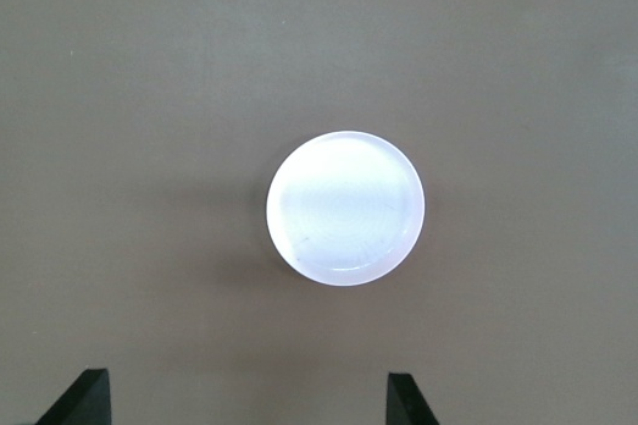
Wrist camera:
The distance from the gripper fingertips to the white plate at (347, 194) is what? Reply in plain English. Answer: It's 0.418 metres.
